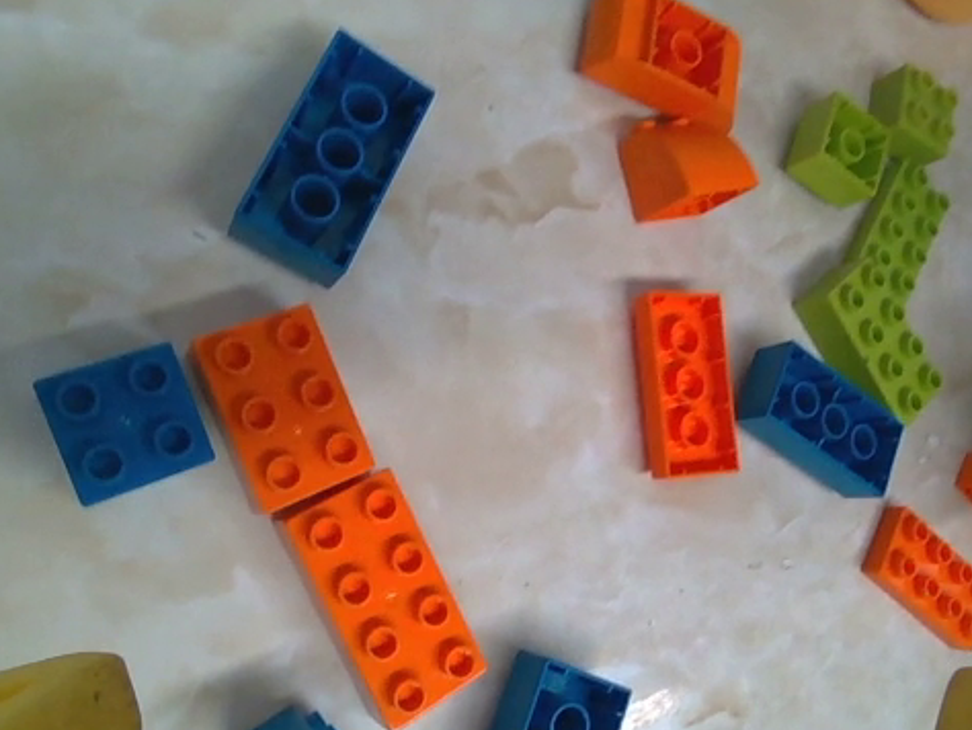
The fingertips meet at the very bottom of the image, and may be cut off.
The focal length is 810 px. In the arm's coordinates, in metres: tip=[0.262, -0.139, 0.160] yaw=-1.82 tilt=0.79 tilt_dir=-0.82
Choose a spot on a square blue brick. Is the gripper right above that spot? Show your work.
Square blue brick: at (122, 421)
Where the gripper would land: (283, 617)
Gap right in the picture ≈ -0.044 m
Gap up in the picture ≈ 0.048 m
Picture right, in the arm's axes = (cos(yaw), sin(yaw)) = (cos(-1.82), sin(-1.82)) = (-0.247, -0.969)
Picture up, in the arm's axes = (-sin(yaw), cos(yaw)) = (0.969, -0.247)
Move = gap right × picture right + gap up × picture up = -0.044 × (-0.247, -0.969) + 0.048 × (0.969, -0.247) = (0.057, 0.031) m
New position = tip + move = (0.262, -0.139) + (0.057, 0.031) = (0.319, -0.108) m
Length of the move = √(0.057² + 0.031²) = 0.065 m
Lined up (within 0.02 m)? 0.065 ≥ 0.02, so no
